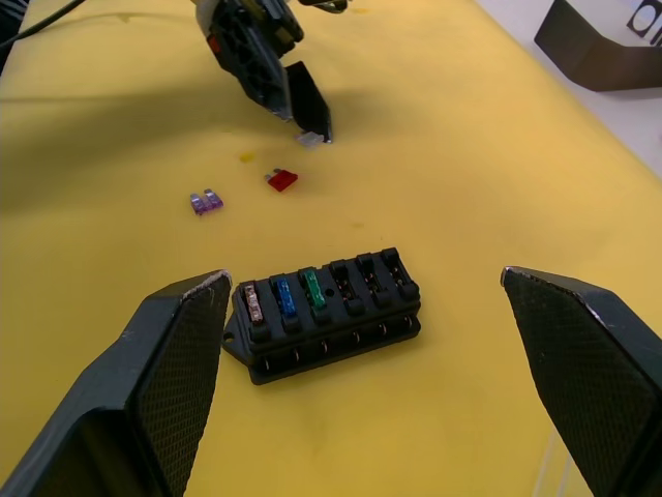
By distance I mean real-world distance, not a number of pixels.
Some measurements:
the point at (574, 322)–the point at (256, 309) distance: 15 centimeters
camera-to-point at (579, 435) distance: 7 centimeters
depth at the point at (632, 381): 6 centimeters
lens-to-point at (177, 388) distance: 7 centimeters
nearest pick (the point at (256, 309), the point at (294, 148)): the point at (256, 309)
nearer of the point at (504, 286) and the point at (574, 322): the point at (574, 322)
